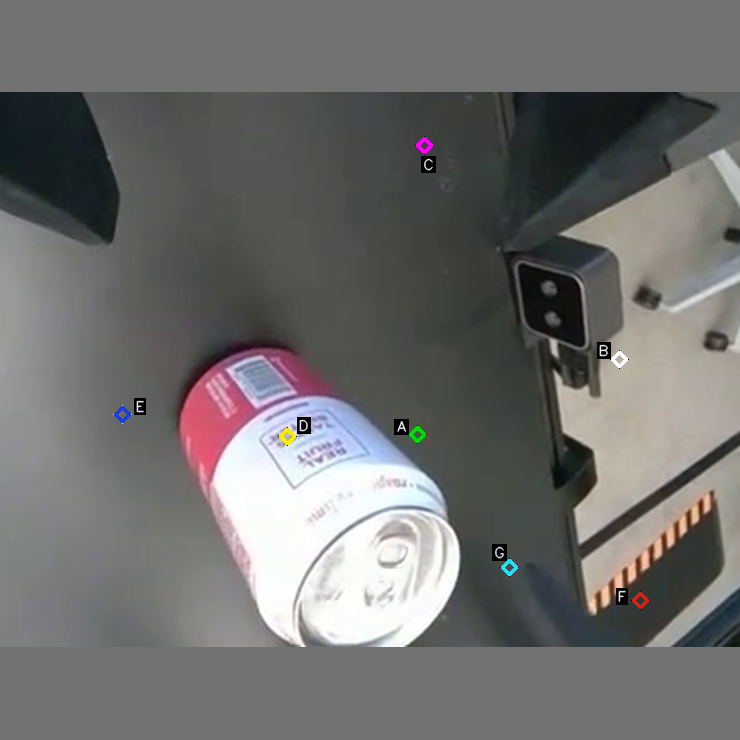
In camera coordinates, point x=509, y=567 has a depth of 0.426 metres.
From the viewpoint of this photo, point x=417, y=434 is 0.340 metres away.
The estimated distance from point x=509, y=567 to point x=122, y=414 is 0.279 metres.
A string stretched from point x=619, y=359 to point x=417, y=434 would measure 1.519 metres.
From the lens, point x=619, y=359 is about 1.713 metres away.
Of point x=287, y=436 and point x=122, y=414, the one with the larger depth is point x=122, y=414.
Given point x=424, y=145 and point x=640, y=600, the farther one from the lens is point x=640, y=600.
